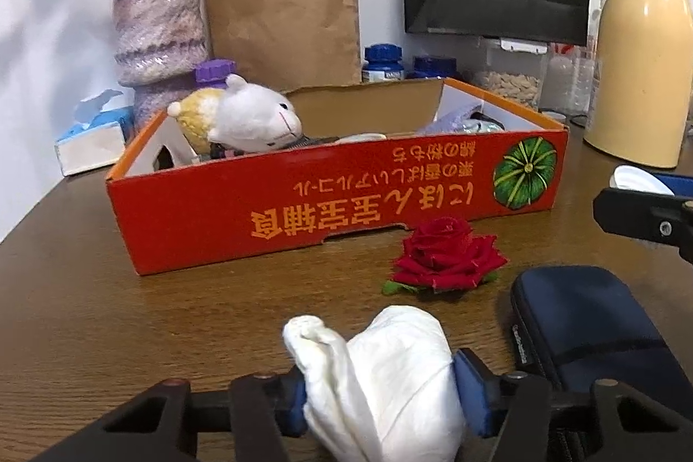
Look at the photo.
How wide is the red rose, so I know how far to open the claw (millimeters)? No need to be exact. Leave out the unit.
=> 58
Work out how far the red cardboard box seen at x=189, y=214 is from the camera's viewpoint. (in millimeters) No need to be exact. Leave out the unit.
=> 232
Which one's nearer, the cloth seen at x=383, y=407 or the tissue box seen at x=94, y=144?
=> cloth
